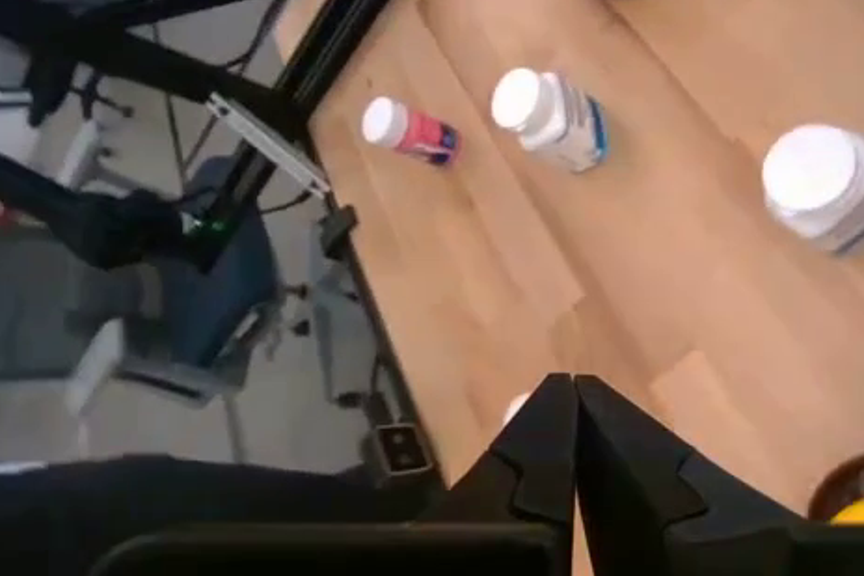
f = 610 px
- sideways alignment to the cap at [809, 170] (cm; use signs: + is right): 11.6
- Image vertical correction to aim the fingers at the white bottle at [544, 109]: up
- required vertical end effector shift to the cap at [809, 170], wrist frame (cm; use signs: + is up): 1.3
- estimated depth of the white bottle at [544, 109] (cm): 38.0
